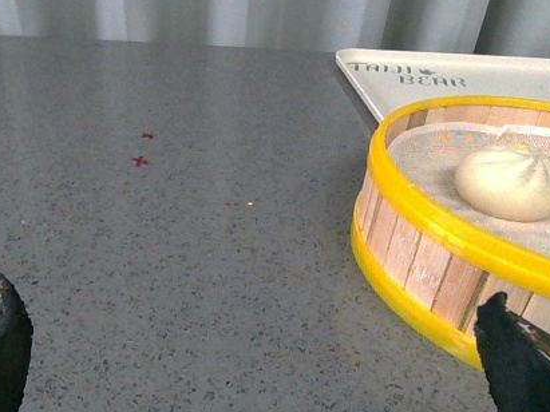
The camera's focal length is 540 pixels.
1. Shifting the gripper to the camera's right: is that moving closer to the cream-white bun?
yes
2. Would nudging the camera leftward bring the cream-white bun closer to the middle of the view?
no
